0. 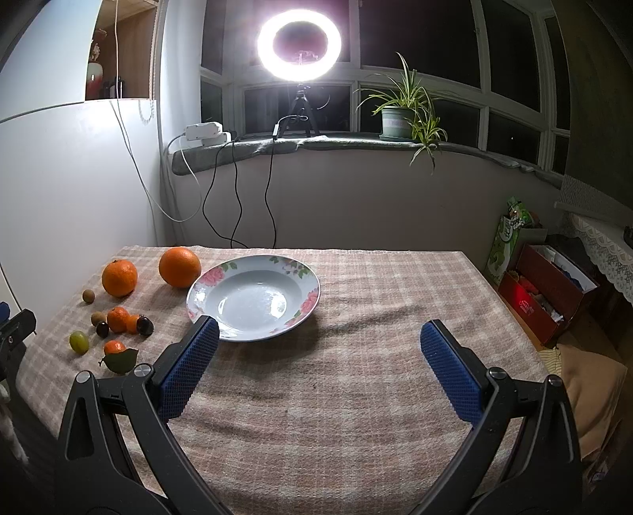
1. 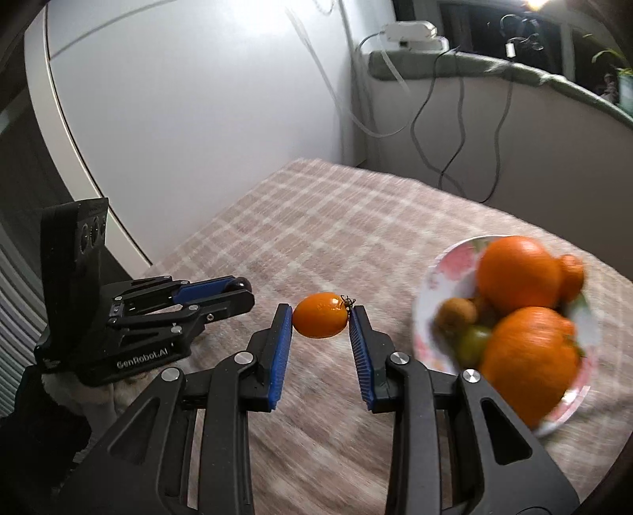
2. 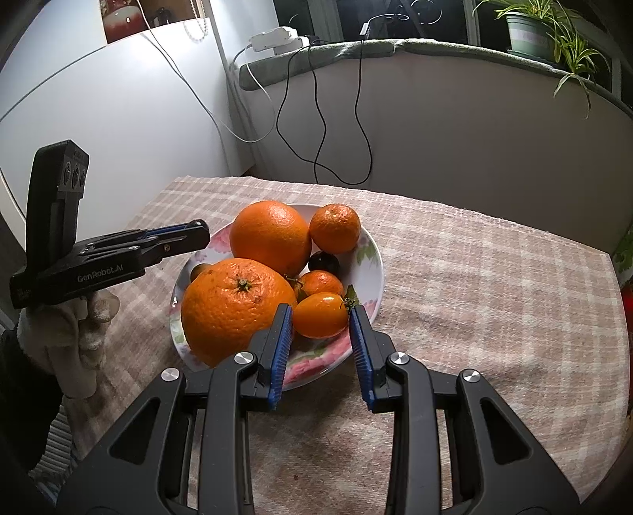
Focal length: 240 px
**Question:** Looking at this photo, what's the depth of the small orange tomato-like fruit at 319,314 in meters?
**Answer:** Around 0.113 meters.

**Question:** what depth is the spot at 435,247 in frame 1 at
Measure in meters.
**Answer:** Around 0.237 meters.

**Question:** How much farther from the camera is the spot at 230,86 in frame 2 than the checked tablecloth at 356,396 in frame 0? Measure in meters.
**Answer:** 0.351 meters.

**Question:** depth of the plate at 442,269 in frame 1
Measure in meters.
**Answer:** Around 0.180 meters.

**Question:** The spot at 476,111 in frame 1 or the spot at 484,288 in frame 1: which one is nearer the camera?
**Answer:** The spot at 484,288 in frame 1.

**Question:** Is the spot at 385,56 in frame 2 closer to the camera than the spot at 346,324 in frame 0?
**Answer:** No.

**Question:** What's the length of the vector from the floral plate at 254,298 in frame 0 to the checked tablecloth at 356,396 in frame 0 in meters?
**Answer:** Around 0.198 meters.

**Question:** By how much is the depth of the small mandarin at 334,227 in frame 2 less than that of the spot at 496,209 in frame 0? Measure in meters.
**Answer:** 0.521 meters.

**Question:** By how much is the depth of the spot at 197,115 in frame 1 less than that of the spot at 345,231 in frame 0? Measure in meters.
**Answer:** 0.445 meters.

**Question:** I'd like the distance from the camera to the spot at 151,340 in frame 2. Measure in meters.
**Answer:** Around 0.191 meters.

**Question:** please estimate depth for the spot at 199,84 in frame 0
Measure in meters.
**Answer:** Around 0.777 meters.

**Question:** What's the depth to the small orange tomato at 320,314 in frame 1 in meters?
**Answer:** Around 0.120 meters.

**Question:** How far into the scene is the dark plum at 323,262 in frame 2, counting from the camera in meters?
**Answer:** Around 0.190 meters.

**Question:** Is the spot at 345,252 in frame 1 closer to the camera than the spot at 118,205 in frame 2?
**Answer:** Yes.

